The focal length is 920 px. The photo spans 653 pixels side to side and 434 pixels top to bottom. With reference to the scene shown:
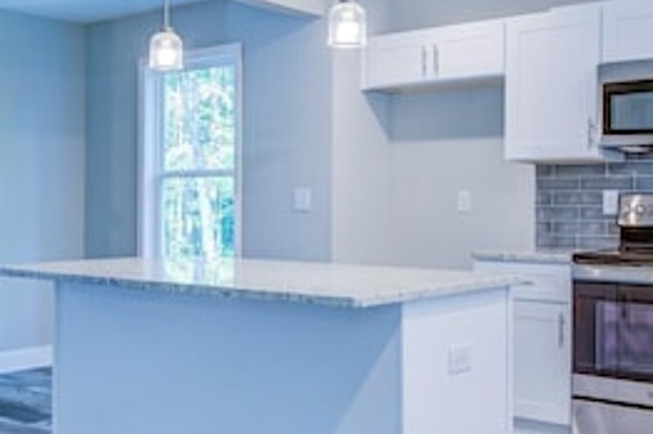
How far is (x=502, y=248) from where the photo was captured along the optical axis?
16.5ft

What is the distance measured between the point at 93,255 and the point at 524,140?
3633mm

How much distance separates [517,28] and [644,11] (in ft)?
2.15

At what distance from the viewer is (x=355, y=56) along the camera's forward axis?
206 inches

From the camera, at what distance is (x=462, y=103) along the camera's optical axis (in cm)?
518

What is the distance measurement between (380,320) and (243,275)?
621 mm

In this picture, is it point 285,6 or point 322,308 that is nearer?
point 322,308

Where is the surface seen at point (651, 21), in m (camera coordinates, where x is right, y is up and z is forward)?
(1.48, 0.89, 4.19)

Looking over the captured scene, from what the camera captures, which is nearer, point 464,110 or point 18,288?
point 464,110

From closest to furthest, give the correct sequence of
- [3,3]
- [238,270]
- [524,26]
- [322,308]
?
[322,308]
[238,270]
[524,26]
[3,3]

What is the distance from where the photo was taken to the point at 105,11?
6487mm

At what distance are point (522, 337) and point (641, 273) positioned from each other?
0.70 m

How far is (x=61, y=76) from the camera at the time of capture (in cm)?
688

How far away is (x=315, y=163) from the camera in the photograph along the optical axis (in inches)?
205

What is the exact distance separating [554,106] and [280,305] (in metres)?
2.24

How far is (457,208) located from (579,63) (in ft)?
3.76

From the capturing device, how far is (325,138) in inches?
203

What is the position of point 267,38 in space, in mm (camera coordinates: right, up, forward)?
(-326, 1023, 5520)

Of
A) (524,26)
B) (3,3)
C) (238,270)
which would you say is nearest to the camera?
(238,270)

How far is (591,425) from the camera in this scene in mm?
4068

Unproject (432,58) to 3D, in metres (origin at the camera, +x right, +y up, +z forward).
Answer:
(0.57, 0.83, 4.96)

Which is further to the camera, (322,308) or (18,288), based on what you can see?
(18,288)

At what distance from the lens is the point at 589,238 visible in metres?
4.70
